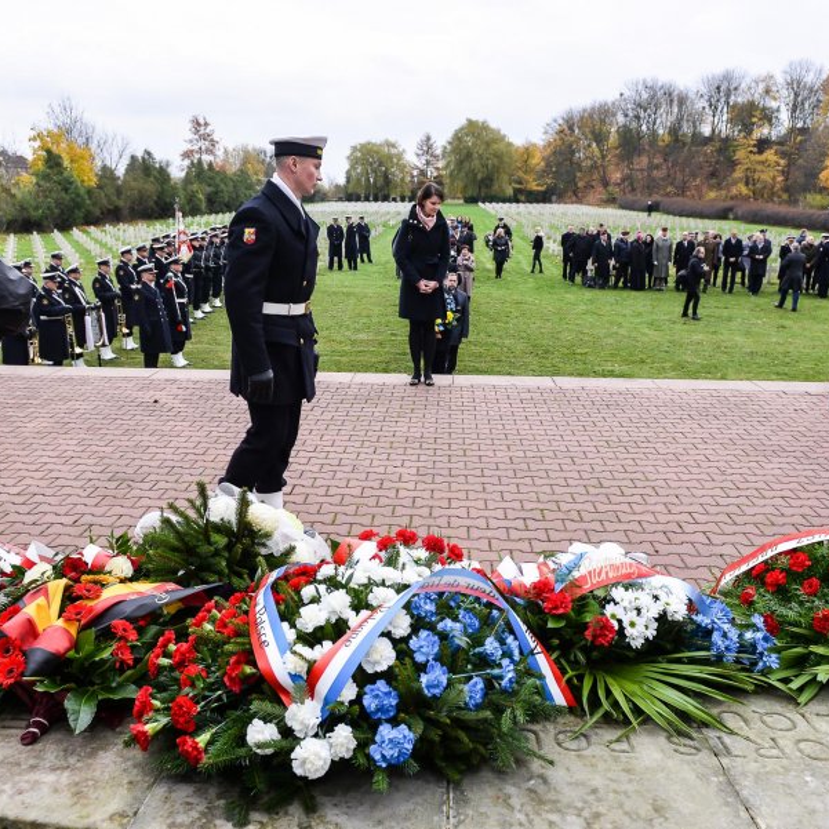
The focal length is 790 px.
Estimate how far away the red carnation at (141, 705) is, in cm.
217.2
